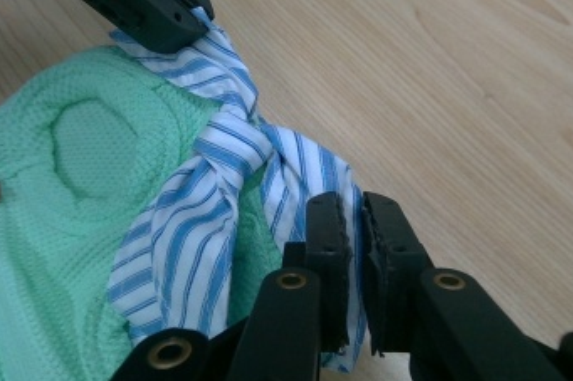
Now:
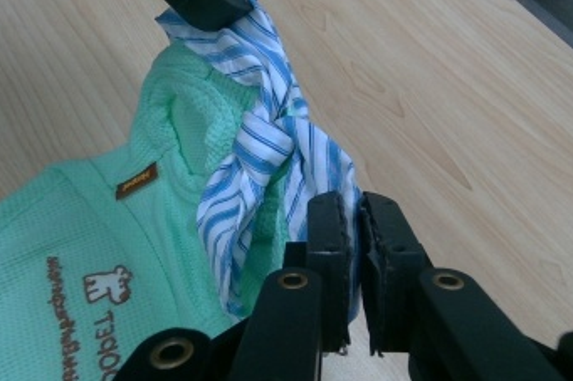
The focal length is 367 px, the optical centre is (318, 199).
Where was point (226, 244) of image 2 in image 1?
moved
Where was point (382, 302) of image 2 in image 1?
on the gripper
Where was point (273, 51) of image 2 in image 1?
moved
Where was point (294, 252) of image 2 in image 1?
on the gripper
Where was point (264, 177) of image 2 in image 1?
moved
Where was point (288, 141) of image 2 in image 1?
moved
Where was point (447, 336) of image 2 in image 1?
on the gripper
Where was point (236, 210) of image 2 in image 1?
moved
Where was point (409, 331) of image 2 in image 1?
on the gripper
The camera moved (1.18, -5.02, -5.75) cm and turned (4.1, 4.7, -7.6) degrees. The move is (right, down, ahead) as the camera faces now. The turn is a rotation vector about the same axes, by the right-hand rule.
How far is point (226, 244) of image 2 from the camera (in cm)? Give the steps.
Same point in image 1: it moved, so can't triangulate
Estimated depth ≈ 9.8 cm
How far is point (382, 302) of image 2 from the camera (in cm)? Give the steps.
Same point in image 1: it moves with the camera, so can't triangulate
Estimated depth ≈ 7.5 cm
